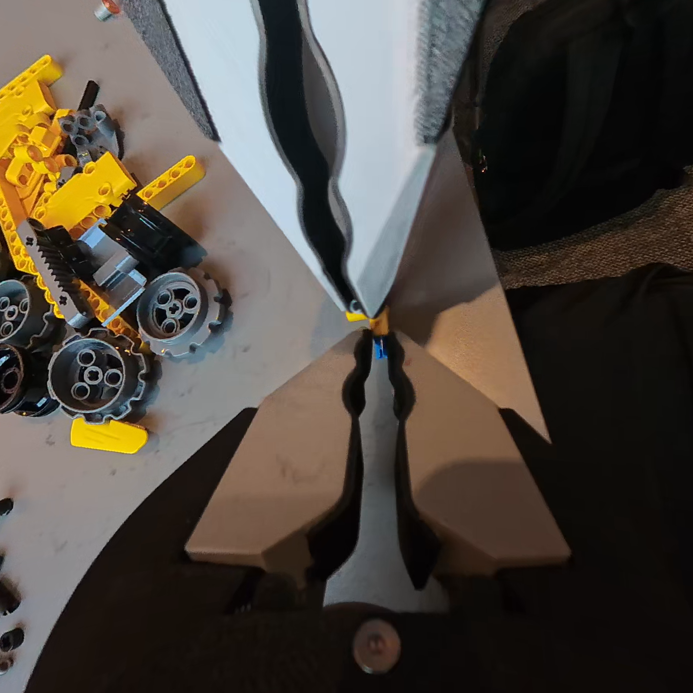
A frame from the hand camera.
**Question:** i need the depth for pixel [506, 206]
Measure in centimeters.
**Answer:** 68.9

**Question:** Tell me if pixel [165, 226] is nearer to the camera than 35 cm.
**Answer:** Yes

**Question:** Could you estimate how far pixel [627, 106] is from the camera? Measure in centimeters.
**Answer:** 50.6

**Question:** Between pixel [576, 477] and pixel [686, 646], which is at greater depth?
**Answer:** pixel [576, 477]

